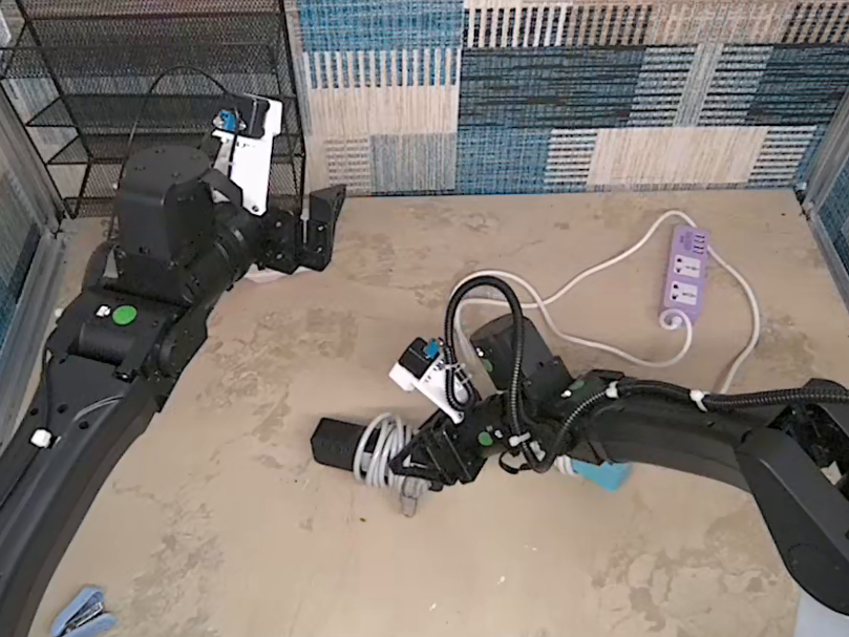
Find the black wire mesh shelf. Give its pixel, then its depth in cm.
(105, 77), 110.2 cm
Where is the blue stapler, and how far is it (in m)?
(87, 618), 0.821 m
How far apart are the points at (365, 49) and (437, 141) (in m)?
0.187
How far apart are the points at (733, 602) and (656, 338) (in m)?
0.342
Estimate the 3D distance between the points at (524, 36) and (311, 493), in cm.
64.9
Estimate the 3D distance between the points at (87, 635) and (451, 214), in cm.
72.9
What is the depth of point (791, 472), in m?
0.503
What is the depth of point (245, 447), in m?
0.979
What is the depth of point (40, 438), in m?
0.462
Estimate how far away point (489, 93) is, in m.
1.132
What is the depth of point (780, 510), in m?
0.510
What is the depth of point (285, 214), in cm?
63.9
